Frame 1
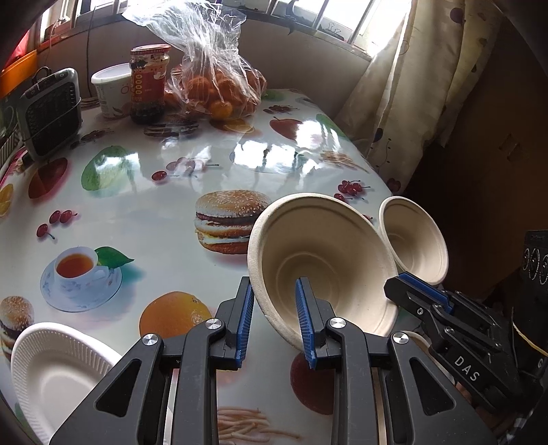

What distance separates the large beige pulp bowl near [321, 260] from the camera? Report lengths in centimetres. 18.0 centimetres
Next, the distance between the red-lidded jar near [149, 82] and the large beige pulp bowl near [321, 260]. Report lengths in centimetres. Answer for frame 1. 34.0 centimetres
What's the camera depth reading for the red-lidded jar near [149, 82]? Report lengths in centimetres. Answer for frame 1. 21.8 centimetres
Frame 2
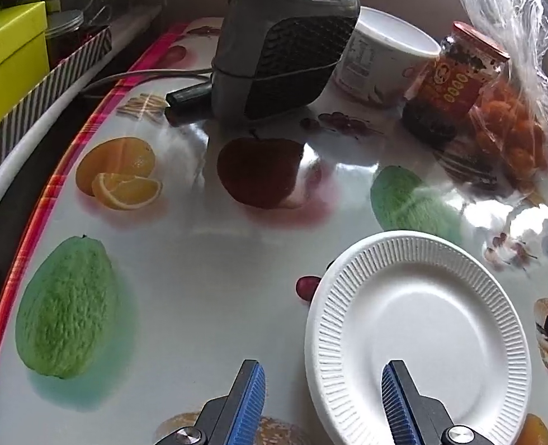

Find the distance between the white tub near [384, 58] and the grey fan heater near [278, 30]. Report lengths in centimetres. 15.2 centimetres
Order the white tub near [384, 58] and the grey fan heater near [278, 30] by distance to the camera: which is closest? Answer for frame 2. the grey fan heater
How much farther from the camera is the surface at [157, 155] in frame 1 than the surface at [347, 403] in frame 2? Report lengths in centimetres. 8.0 centimetres
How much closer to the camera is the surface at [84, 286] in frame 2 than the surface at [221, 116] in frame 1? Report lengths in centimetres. 12.8 centimetres
